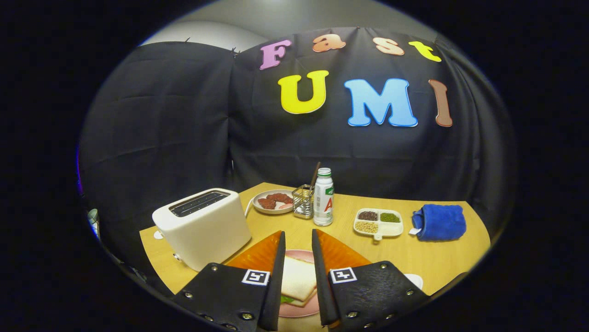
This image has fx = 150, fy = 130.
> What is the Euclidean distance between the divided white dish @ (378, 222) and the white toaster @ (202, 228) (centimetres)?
That's roughly 47.5 centimetres.
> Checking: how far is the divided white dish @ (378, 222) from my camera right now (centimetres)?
The camera is 40.2 centimetres from the divided white dish @ (378, 222).
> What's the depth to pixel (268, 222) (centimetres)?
Estimated at 49.5 centimetres.
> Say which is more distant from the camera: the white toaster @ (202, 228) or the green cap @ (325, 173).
I think the green cap.
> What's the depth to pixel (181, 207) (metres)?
0.246 metres or so.
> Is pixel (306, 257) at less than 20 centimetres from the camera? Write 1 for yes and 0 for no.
0
